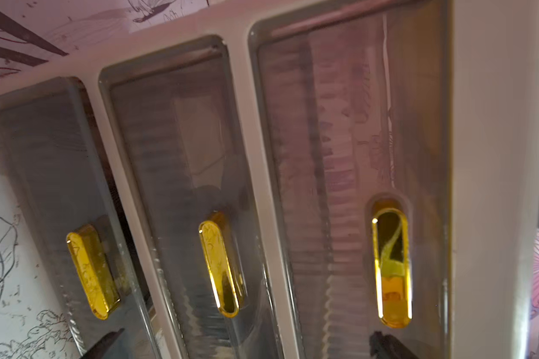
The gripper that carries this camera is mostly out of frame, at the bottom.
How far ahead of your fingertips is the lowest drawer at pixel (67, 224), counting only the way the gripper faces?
Roughly 75mm.
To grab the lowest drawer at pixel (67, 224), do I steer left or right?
Left.
